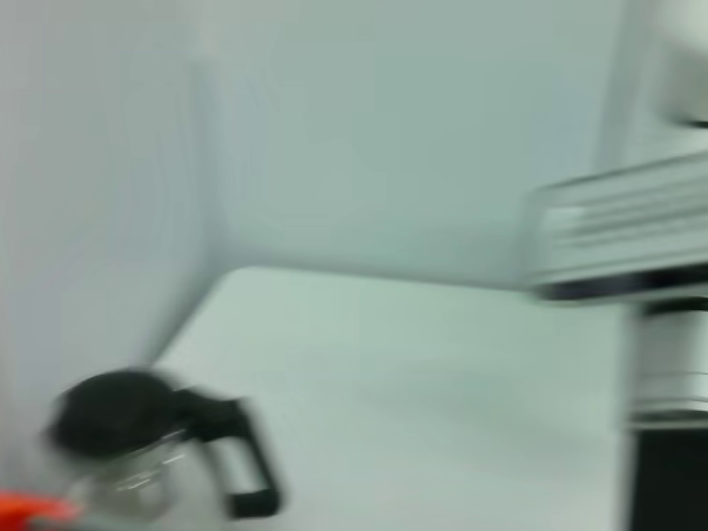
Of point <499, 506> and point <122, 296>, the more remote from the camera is point <122, 296>.
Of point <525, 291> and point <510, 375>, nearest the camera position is point <510, 375>.
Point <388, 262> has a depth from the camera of 34 inches.
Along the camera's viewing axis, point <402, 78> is 30 inches out.
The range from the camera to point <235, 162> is 34 inches.
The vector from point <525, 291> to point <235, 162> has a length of 12 inches.
